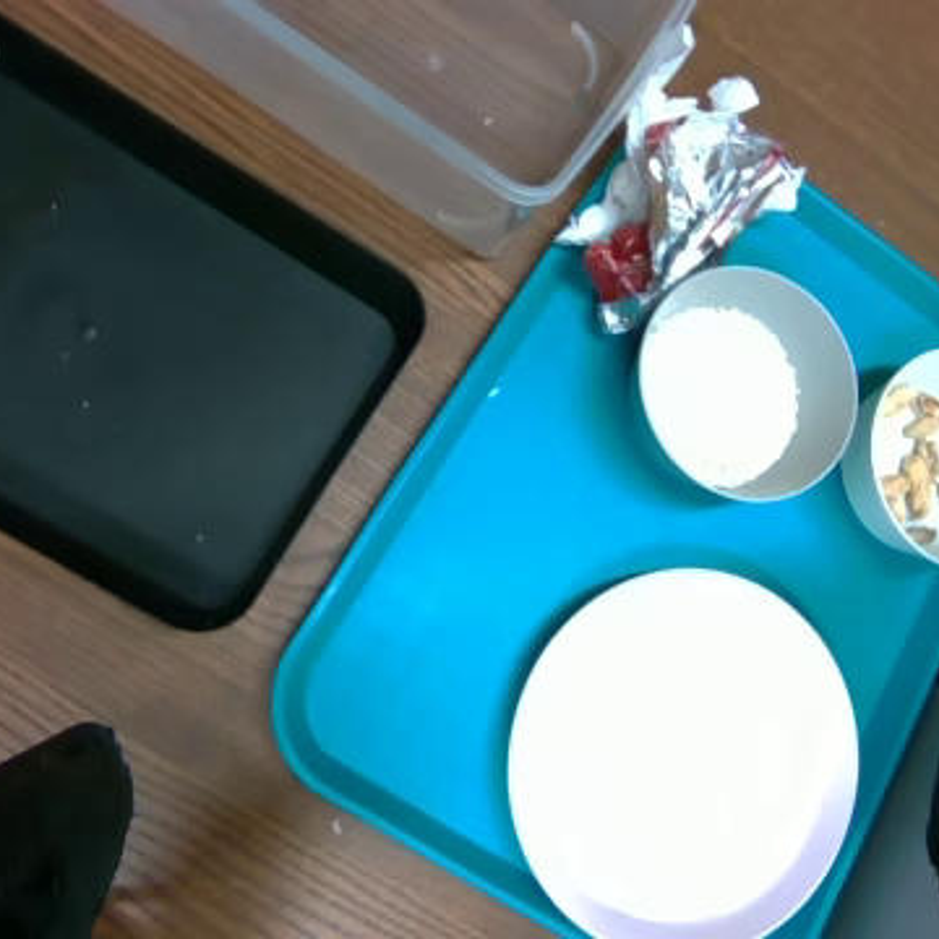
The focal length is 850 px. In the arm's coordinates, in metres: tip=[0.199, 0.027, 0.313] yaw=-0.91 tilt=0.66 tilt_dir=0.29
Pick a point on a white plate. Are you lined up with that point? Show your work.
White plate: at (682, 755)
Going straight down, the gripper lands at: (345, 638)
Gap right in the image ≈ 0.168 m
Gap up in the image ≈ -0.059 m
Image right, in the arm's axes = (cos(yaw), sin(yaw)) = (cos(-0.91), sin(-0.91)) = (0.614, -0.790)
Image up, in the arm's axes = (-sin(yaw), cos(yaw)) = (0.790, 0.614)
Move = gap right * image right + gap up * image up = 0.168 * (0.614, -0.790) + (-0.059) * (0.790, 0.614) = (0.057, -0.169) m
Goal = tip + move = (0.199, 0.027) + (0.057, -0.169) = (0.256, -0.142) m
Length of the move = sqrt(0.057^2 + (-0.169)^2) = 0.178 m
Lined up (within 0.02 m)? 0.178 >= 0.02, so no
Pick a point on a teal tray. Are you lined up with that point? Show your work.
Teal tray: at (538, 509)
Going straight down, the gripper lands at: (345, 638)
Gap right in the image ≈ 0.095 m
Gap up in the image ≈ 0.065 m
Image right, in the arm's axes = (cos(yaw), sin(yaw)) = (cos(-0.91), sin(-0.91)) = (0.614, -0.790)
Image up, in the arm's axes = (-sin(yaw), cos(yaw)) = (0.790, 0.614)
Move = gap right * image right + gap up * image up = 0.095 * (0.614, -0.790) + 0.065 * (0.790, 0.614) = (0.110, -0.035) m
Goal = tip + move = (0.199, 0.027) + (0.110, -0.035) = (0.309, -0.008) m
Length of the move = sqrt(0.110^2 + (-0.035)^2) = 0.115 m
Lined up (within 0.02 m)? 0.115 >= 0.02, so no
